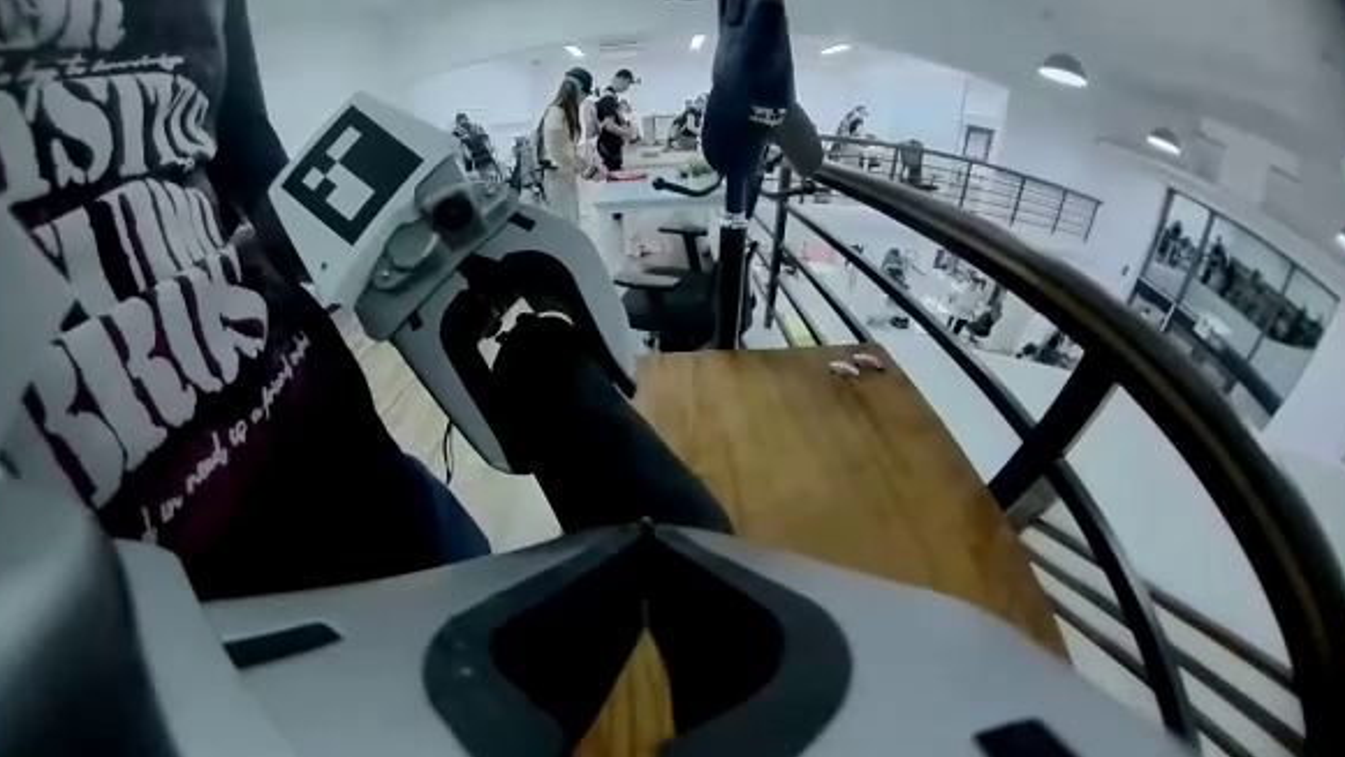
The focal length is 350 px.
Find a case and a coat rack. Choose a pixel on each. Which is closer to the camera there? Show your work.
Case: at (579, 422), depth ≈ 14.3 cm
Coat rack: at (732, 290), depth ≈ 66.0 cm
Compare the depths: 14.3 < 66.0
Closer: case
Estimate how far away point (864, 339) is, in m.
0.886
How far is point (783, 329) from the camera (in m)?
1.558
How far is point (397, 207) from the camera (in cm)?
13.1
